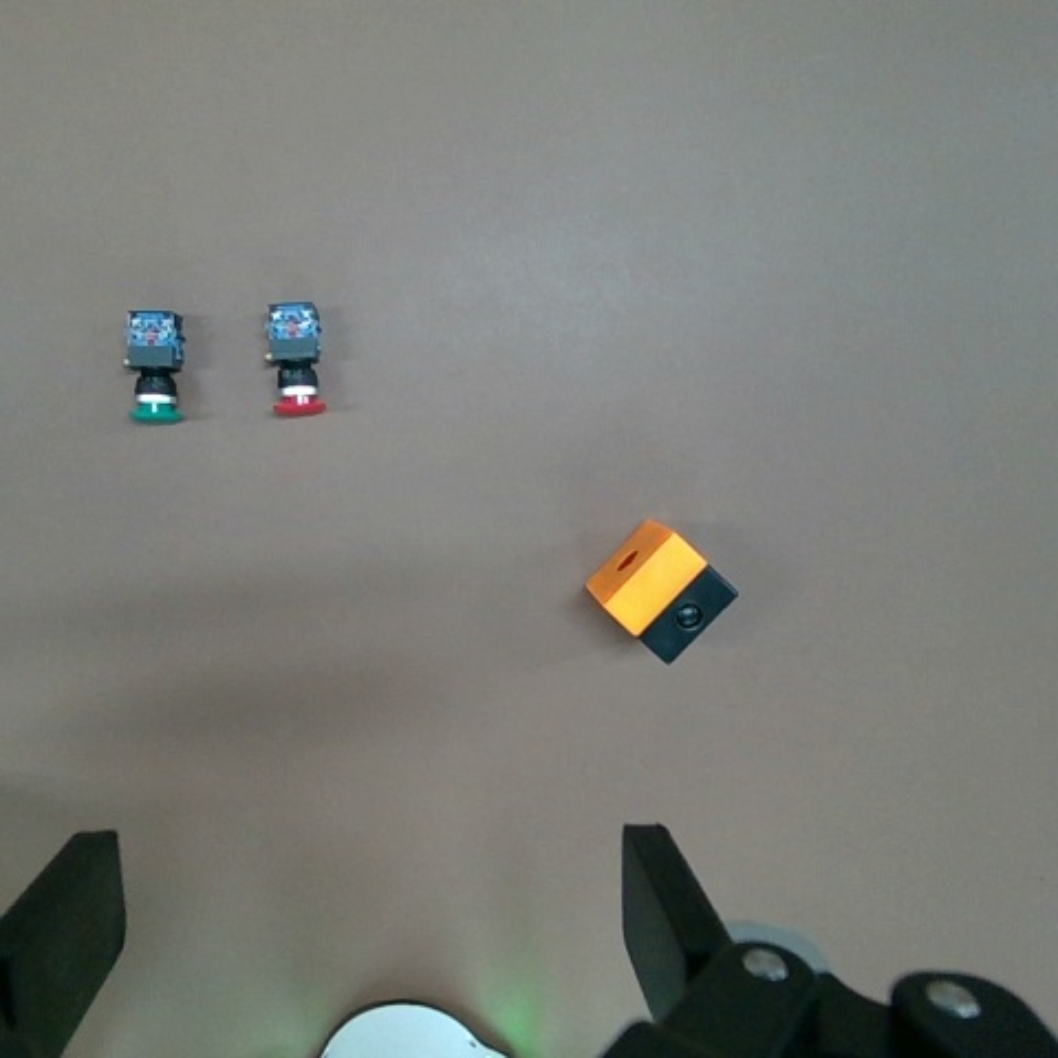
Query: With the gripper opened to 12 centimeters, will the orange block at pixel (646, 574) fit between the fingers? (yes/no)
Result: Yes
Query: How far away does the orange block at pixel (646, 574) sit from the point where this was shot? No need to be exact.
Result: About 59 centimeters
